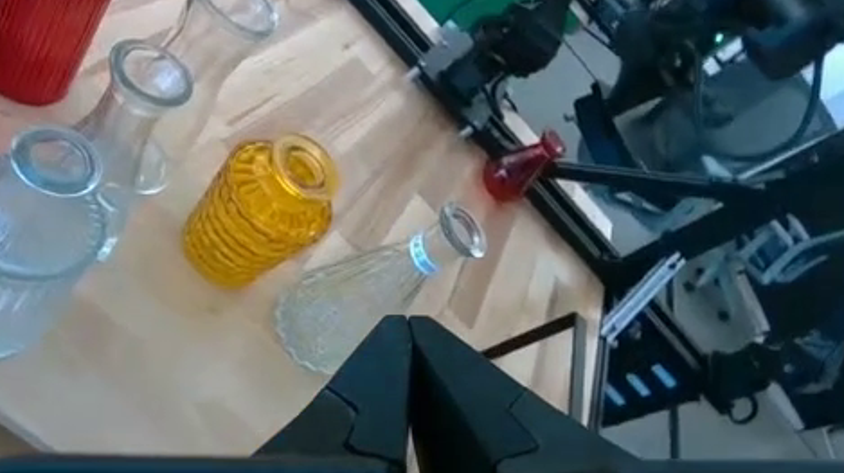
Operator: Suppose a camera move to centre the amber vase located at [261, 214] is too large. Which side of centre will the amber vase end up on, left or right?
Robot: right
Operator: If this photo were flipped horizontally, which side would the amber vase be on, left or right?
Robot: right
